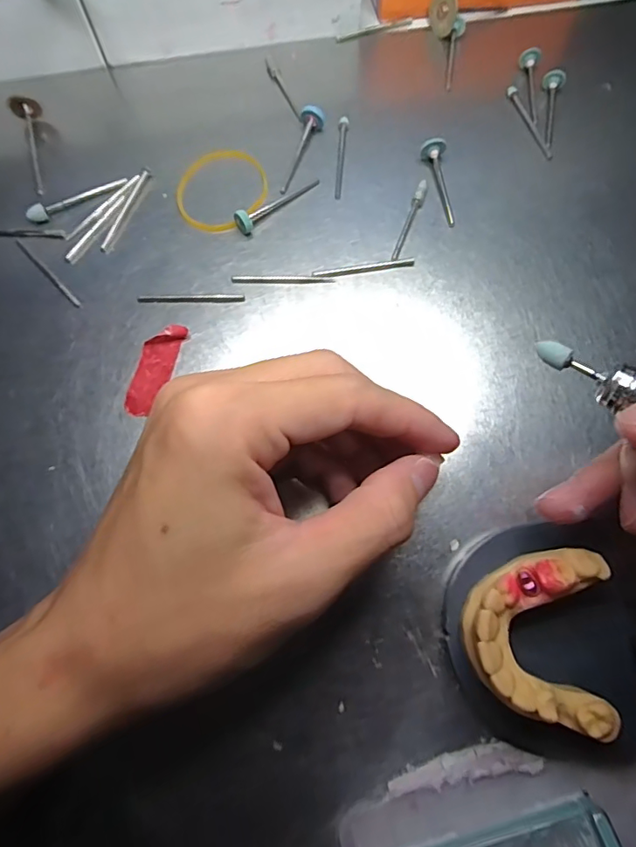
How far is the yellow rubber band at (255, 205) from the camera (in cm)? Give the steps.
Edges: (175, 192), (268, 192)
Real size ≈ 4.1 cm
Size in pixels = 268 - 175 = 93 px
Focal length ≈ 520 px
Depth = focal length * real size / size in pixels = 520 * 4.1 / 93 = 22.9 cm
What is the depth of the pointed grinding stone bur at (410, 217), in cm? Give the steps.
Edges: (426, 180), (392, 261)
Real size ≈ 3.9 cm
Size in pixels = sqrt((426 - 392)^2 + (261 - 180)^2) = 88 px
Depth = focal length * real size / size in pixels = 520 * 3.9 / 88 = 23.0 cm
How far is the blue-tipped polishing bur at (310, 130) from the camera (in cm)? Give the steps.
Edges: (309, 105), (287, 192)
Real size ≈ 4.1 cm
Size in pixels = sqrt((309 - 287)^2 + (192 - 105)^2) = 90 px
Depth = focal length * real size / size in pixels = 520 * 4.1 / 90 = 23.7 cm
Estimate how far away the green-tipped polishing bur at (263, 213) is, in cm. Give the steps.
Edges: (233, 216), (319, 183)
Real size ≈ 4.0 cm
Size in pixels = sqrt((319 - 233)^2 + (216 - 183)^2) = 92 px
Depth = focal length * real size / size in pixels = 520 * 4.0 / 92 = 22.6 cm
